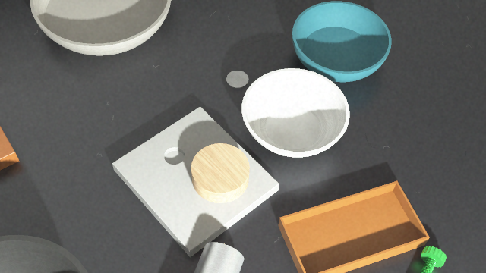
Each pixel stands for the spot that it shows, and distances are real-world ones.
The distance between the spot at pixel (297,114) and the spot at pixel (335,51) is 9.1 cm.
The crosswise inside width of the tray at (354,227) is 5.3 cm.
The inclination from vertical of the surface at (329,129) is 45°.
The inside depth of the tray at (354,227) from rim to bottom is 1.4 cm.
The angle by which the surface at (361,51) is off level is 0°.
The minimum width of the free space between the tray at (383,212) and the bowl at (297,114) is 4.4 cm.
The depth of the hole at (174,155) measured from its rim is 0.6 cm.
